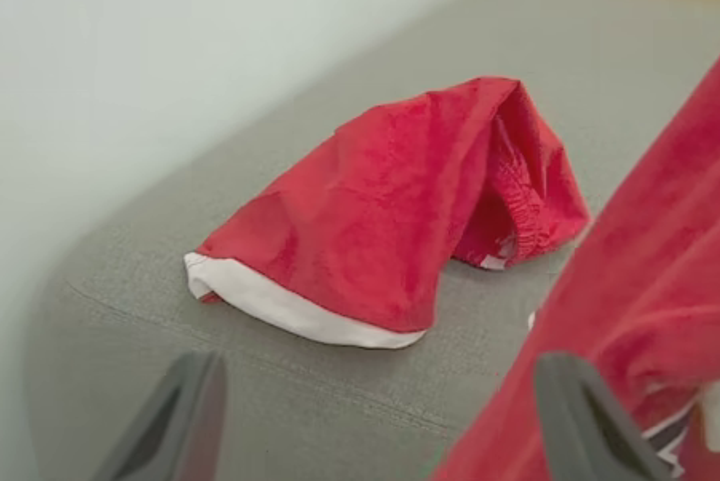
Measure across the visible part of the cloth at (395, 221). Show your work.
True size ≈ 21.3 cm
Opposite edges: (254, 315), (545, 123)
Apparent size = sqrt((545 - 254)^2 + (315 - 123)^2) = 349 px
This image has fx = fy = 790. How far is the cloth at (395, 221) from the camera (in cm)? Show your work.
Distance from the camera = focal length * true size / apparent size = 790 * 21.3 / 349 = 48.2 cm
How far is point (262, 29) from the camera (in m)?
0.823
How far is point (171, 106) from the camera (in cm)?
72.3
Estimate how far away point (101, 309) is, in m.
0.540
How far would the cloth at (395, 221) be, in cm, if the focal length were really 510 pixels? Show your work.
Distance from the camera = focal length * true size / apparent size = 510 * 21.3 / 349 = 31.1 cm
